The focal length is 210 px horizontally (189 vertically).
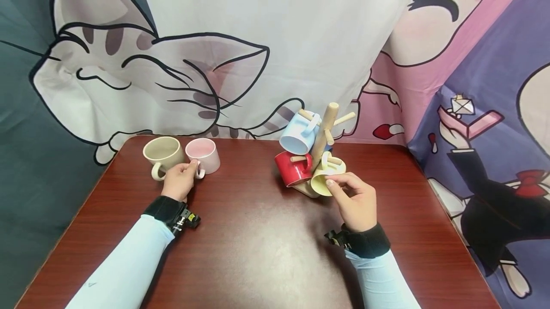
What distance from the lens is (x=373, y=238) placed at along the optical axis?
1.166ft

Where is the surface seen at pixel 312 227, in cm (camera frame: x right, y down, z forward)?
(8.2, 21.2, 54.2)

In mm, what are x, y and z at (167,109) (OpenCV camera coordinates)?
(-345, -152, 618)

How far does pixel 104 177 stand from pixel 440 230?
3.162ft

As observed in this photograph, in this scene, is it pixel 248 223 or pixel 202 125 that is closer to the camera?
pixel 248 223

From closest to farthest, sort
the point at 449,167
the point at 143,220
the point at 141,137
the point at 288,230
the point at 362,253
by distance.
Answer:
the point at 362,253
the point at 143,220
the point at 288,230
the point at 449,167
the point at 141,137

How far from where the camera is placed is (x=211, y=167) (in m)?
0.62

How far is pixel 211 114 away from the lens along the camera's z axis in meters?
0.64

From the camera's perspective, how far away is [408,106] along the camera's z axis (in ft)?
1.86

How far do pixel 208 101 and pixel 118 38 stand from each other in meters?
0.23

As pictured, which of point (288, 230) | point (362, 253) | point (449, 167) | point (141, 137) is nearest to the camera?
point (362, 253)

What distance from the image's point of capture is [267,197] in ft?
1.93

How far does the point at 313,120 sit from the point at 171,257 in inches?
18.65

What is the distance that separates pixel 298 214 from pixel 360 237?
0.749ft

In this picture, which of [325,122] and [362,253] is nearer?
[362,253]

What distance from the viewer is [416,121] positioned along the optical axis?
613 mm

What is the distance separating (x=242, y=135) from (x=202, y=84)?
23.8 centimetres

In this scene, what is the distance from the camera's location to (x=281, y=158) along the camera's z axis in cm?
56.2

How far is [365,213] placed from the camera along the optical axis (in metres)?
0.37

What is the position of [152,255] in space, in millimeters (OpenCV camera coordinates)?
(-247, 213, 392)

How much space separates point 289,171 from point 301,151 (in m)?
0.08

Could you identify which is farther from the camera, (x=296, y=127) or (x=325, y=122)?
(x=296, y=127)

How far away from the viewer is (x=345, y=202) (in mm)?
371
